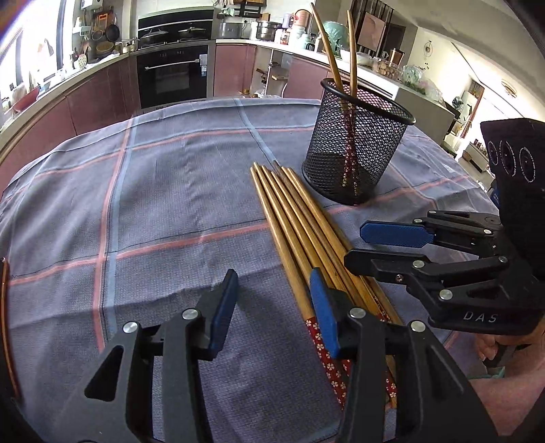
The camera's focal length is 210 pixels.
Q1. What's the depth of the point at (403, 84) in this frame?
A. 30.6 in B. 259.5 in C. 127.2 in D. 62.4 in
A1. A. 30.6 in

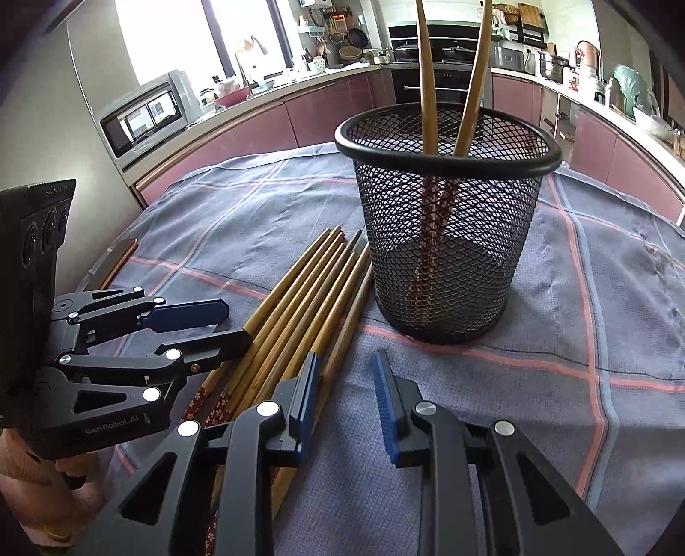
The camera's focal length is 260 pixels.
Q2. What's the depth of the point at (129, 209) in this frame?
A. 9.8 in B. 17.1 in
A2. B. 17.1 in

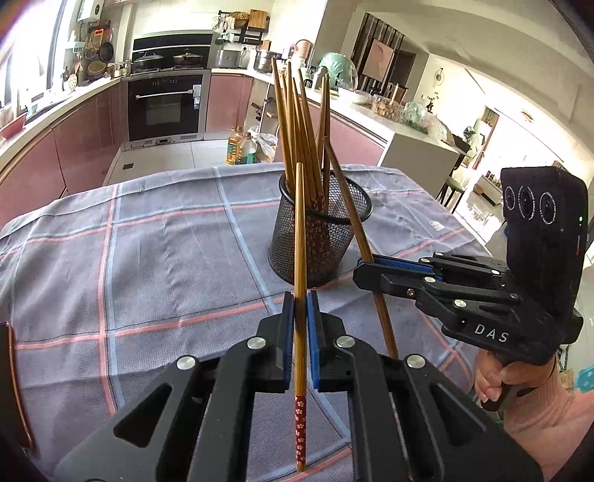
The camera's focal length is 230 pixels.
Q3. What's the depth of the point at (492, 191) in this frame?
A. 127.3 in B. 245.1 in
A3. A. 127.3 in

